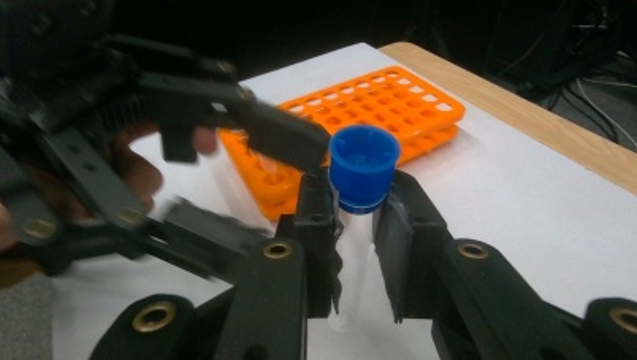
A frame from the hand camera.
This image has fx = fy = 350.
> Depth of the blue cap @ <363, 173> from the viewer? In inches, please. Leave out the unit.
2.8
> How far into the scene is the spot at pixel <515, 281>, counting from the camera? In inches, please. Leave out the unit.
2.4
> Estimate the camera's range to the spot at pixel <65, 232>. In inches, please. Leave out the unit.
3.8
